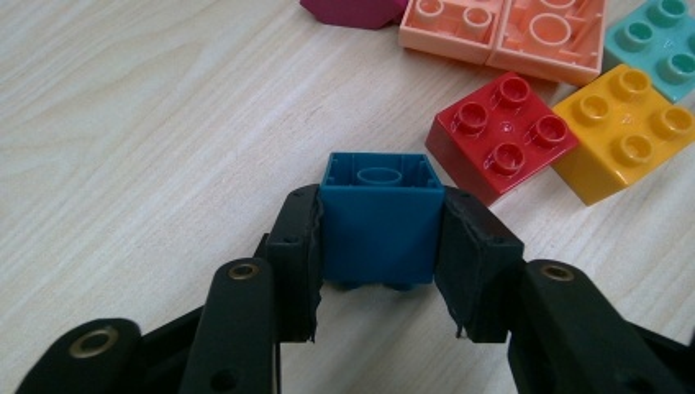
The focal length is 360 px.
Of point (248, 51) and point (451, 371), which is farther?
point (248, 51)

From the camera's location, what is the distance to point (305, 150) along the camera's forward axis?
0.130 m

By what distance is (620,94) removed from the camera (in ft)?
0.357

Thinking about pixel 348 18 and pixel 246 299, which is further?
pixel 348 18

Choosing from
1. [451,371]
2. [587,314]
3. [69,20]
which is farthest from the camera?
[69,20]

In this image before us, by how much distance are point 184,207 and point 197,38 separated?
74 mm

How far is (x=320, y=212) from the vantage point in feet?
0.280

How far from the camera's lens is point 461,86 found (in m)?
0.136

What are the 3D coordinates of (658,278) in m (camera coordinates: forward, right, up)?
(0.111, 0.098, -0.025)

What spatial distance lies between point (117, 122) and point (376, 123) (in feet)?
0.327

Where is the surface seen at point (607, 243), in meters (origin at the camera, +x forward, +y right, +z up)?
(0.115, 0.085, -0.015)

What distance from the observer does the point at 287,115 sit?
5.30 inches

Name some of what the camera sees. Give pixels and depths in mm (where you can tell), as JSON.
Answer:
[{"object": "blue brick", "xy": [377, 222], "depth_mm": 88}, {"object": "red brick", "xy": [500, 137], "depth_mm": 107}, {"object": "turquoise brick", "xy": [654, 41], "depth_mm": 117}, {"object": "yellow brick", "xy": [626, 127], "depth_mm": 107}, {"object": "maroon brick", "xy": [353, 9]}]

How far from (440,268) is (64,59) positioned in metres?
0.170

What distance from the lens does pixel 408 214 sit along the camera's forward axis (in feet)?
0.284

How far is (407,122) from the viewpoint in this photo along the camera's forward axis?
132mm

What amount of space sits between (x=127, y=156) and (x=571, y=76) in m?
0.156

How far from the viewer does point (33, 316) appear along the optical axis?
0.114 m
